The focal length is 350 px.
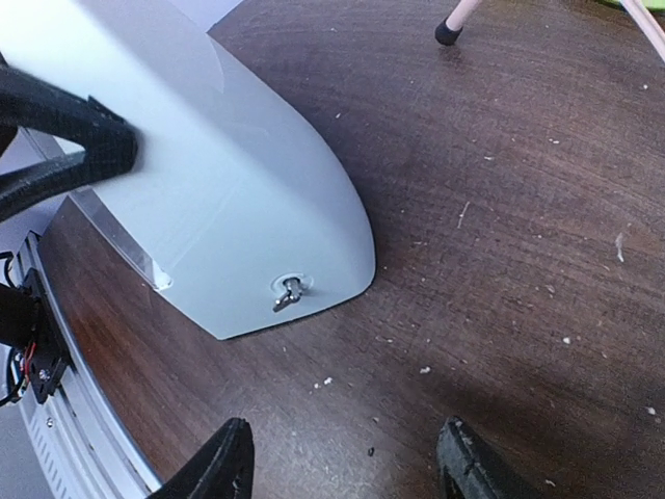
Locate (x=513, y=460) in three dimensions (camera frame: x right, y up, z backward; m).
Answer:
(0.081, -0.097, -0.128)

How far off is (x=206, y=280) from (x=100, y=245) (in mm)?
243

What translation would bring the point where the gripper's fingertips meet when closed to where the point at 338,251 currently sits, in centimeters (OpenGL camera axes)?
(-0.1, 5.3, -6.8)

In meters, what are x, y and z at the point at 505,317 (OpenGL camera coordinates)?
(0.083, -0.035, -0.159)

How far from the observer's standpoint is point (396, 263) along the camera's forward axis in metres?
0.193

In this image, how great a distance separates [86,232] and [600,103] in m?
0.501

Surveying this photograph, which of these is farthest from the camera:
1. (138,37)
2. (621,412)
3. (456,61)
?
(456,61)

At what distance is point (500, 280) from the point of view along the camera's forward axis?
16.8 centimetres

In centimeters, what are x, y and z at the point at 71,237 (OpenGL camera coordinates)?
(-32.4, 1.2, -34.4)

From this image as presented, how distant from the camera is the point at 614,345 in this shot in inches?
5.16

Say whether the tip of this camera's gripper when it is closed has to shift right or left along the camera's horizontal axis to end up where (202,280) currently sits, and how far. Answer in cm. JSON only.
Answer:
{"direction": "left", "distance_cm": 6.3}

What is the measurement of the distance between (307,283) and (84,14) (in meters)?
0.144

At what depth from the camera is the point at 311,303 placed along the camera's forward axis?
18.4cm

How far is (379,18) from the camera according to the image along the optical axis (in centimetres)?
31.7

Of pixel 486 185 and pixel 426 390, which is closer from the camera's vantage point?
pixel 426 390

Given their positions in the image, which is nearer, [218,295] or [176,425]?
[218,295]

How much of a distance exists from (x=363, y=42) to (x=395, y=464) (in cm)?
34.1

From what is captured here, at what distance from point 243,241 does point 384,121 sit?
155mm

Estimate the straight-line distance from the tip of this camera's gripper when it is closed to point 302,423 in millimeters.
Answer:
88

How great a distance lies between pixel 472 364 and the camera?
0.155 meters

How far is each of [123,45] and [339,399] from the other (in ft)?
0.579

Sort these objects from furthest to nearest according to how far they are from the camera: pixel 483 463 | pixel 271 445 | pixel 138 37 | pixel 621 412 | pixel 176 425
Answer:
pixel 176 425
pixel 271 445
pixel 621 412
pixel 138 37
pixel 483 463

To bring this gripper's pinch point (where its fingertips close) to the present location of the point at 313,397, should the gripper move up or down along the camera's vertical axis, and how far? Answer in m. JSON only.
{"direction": "down", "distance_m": 0.024}

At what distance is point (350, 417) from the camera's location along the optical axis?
16.3cm

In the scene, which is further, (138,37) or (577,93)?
(577,93)

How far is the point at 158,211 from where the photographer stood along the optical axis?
11.9 cm

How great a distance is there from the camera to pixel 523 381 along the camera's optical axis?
14.3 cm
